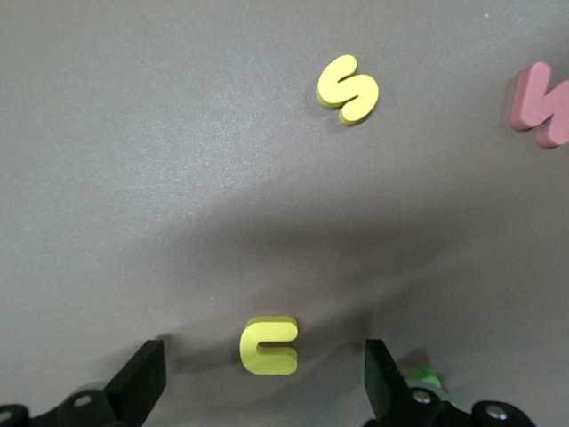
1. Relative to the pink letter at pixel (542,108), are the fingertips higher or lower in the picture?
lower
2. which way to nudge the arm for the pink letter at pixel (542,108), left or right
right
